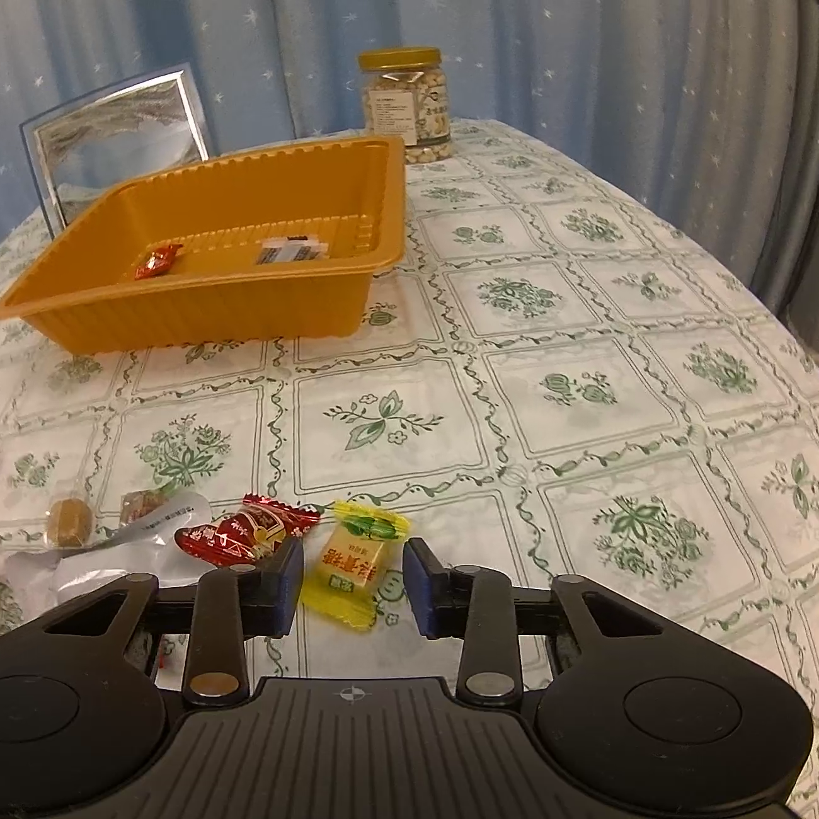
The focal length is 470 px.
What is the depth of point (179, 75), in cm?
39.9
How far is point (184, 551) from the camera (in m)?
0.155
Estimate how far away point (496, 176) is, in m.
0.411
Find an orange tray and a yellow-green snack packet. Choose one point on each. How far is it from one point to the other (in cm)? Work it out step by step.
Orange tray: pixel (340, 191), depth ≈ 35.0 cm
Yellow-green snack packet: pixel (340, 587), depth ≈ 15.8 cm
Difference across the image ≈ 25.2 cm
Depth difference = 35.0 − 15.8 = 19.2 cm
Total distance = √(difference across the image² + depth difference²) = √(25.2² + 19.2²) = 31.7 cm
